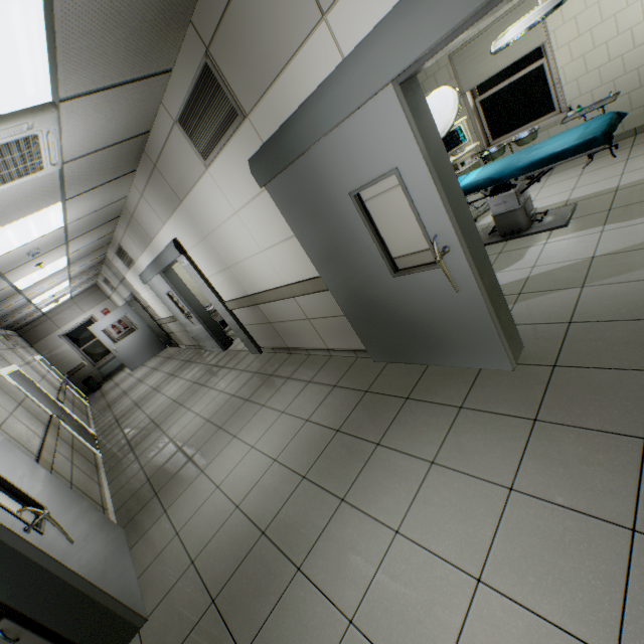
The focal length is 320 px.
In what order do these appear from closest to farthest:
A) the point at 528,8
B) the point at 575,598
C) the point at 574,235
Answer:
the point at 575,598 < the point at 574,235 < the point at 528,8

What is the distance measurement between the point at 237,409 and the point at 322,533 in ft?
8.49

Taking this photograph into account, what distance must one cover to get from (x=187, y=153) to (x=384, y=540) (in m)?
3.88

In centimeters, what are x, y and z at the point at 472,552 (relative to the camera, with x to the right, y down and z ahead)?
(78, 119, 166)

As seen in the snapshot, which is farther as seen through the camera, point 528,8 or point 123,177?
point 528,8

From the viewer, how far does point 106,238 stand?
6875 mm

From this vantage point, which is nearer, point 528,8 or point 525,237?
point 525,237

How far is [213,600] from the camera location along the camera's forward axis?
2248 millimetres

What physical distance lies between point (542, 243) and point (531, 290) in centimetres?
100

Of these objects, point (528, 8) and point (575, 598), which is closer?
point (575, 598)

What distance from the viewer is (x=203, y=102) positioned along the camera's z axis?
277 cm

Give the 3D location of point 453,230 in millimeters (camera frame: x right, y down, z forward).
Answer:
(832, -577, 2041)

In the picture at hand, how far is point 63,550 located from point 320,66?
144 inches

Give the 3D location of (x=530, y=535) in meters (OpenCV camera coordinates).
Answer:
(1.03, 1.06, 1.59)

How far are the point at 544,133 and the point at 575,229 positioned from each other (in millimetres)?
2979

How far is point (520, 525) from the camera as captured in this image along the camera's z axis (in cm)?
164

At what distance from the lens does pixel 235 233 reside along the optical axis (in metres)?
3.85

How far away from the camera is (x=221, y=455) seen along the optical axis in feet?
12.3

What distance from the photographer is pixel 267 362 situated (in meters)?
5.33

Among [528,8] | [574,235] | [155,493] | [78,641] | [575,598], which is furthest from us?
[528,8]

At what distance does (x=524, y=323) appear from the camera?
282cm

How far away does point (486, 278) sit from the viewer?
2.28 metres

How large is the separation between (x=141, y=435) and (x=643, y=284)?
6.96m
